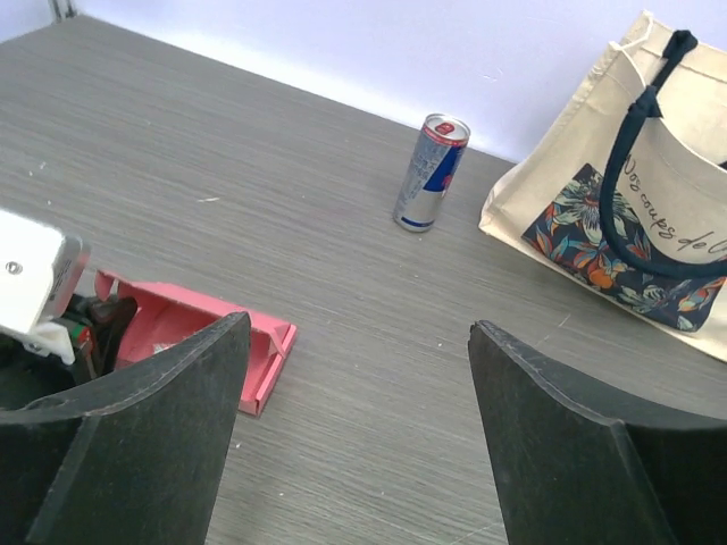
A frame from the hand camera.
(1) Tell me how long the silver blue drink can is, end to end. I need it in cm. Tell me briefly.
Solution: I'd say 14.1 centimetres.
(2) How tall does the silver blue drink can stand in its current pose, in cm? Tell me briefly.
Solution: It's 13.5 centimetres tall.
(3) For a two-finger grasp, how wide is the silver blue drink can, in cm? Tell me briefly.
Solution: Approximately 4.9 centimetres.
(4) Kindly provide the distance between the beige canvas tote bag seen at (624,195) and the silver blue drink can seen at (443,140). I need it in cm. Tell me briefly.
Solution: Straight line: 18.4 centimetres.
